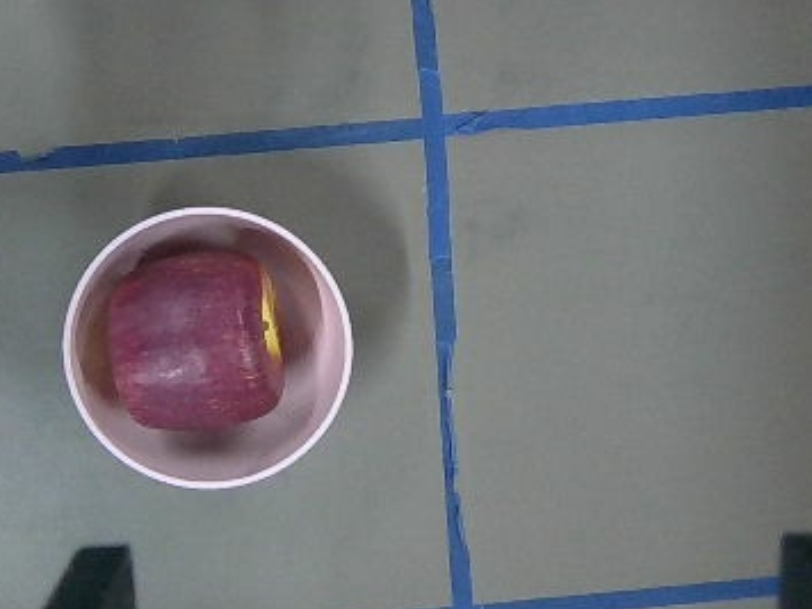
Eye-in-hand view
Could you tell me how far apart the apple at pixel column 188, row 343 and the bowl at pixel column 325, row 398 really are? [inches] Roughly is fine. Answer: Best guess: 3 in.
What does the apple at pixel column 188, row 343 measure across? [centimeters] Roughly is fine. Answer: I'd put it at 7 cm.
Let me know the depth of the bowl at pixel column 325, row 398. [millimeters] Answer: Depth: 463 mm.
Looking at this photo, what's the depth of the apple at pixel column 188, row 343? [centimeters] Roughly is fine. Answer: It's 42 cm away.
